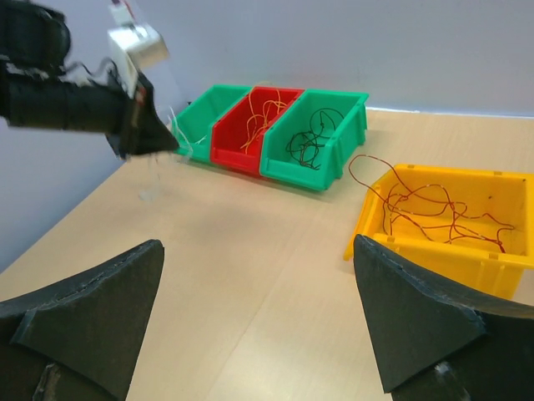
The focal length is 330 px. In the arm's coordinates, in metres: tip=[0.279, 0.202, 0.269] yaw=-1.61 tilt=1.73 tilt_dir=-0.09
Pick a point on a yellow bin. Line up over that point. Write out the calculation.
Yellow bin: pixel (476, 262)
Spot straight below the gripper: below the image
Error right in the image ~ 0.152 m
Error up in the image ~ 0.091 m
Image right, in the arm's axes = (cos(yaw), sin(yaw)) = (cos(-1.61), sin(-1.61)) = (-0.039, -0.999)
Image up, in the arm's axes = (-sin(yaw), cos(yaw)) = (0.999, -0.039)
Move = error right * image right + error up * image up = 0.152 * (-0.039, -0.999) + 0.091 * (0.999, -0.039) = (0.085, -0.155) m
Target = tip + move = (0.279, 0.202) + (0.085, -0.155) = (0.364, 0.047) m
Distance to move = sqrt(0.085**2 + (-0.155)**2) = 0.177 m
Lined up already (within 0.02 m)? 0.177 >= 0.02, so no
